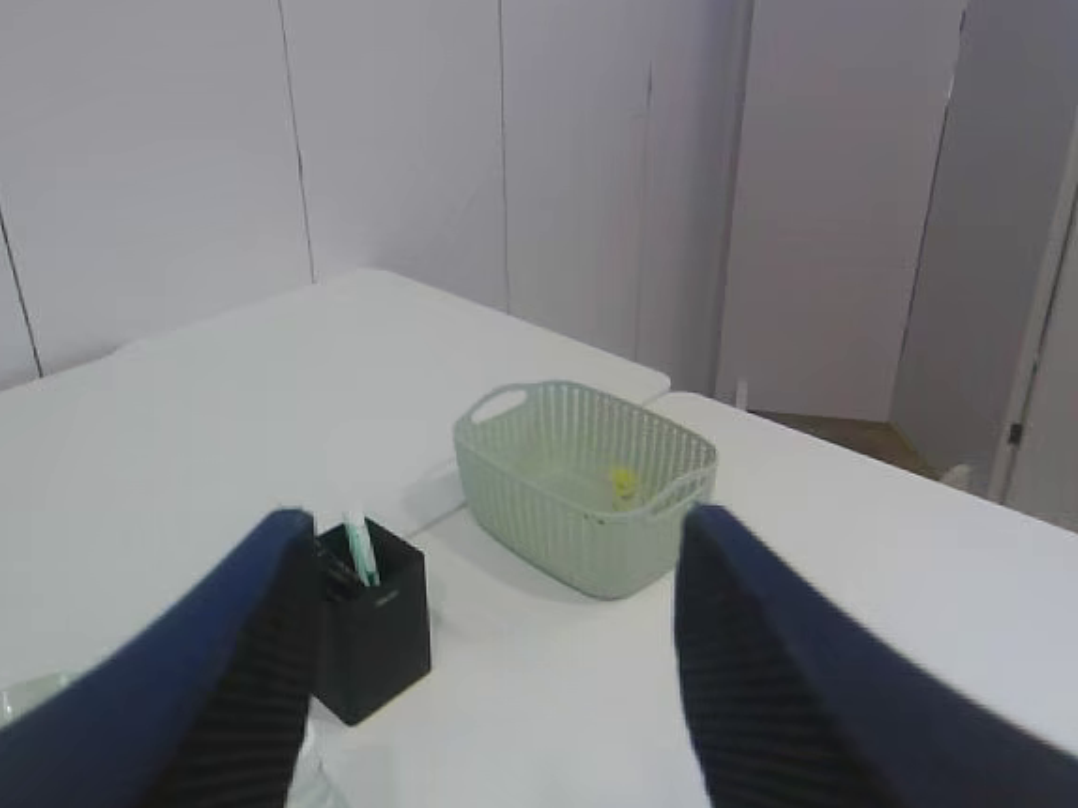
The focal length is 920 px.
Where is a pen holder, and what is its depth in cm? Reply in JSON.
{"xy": [374, 632], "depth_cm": 60.6}
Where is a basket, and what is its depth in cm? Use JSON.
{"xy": [579, 478], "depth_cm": 87.1}
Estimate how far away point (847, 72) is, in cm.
184.2
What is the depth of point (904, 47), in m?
1.80
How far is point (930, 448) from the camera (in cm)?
197.6
